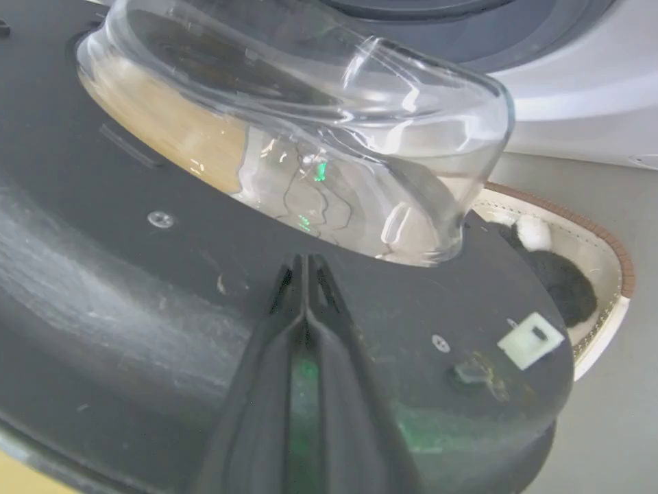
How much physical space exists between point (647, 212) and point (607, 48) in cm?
34.9

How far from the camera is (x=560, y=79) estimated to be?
29.4cm

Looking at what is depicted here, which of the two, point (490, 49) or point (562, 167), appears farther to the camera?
point (562, 167)

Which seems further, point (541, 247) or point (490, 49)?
point (541, 247)

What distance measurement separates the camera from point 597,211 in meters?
0.512

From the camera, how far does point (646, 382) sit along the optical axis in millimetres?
465

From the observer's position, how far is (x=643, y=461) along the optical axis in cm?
45.7

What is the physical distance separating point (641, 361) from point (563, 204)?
0.780ft

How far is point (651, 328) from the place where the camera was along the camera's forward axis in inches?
18.37

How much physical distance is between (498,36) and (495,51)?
0.036 feet

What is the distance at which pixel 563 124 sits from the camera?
1.171 ft

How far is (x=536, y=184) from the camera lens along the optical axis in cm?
56.9

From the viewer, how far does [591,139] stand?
386 mm

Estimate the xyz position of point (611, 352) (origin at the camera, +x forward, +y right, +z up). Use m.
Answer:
(0.495, 0.395, -0.147)

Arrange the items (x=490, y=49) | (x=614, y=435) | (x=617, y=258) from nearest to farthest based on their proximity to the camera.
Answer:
(x=490, y=49), (x=617, y=258), (x=614, y=435)

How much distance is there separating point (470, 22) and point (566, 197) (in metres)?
0.357

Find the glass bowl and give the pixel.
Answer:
(299, 123)

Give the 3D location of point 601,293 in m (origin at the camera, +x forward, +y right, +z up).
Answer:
(0.428, 0.328, -0.057)
